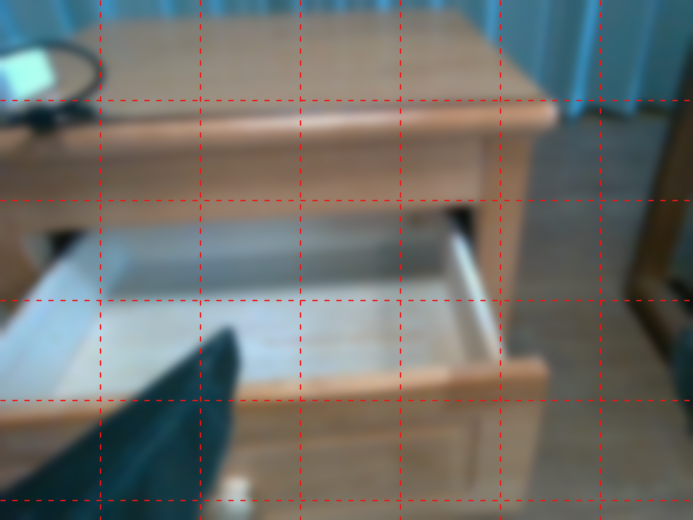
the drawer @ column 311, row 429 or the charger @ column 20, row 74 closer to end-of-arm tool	The drawer
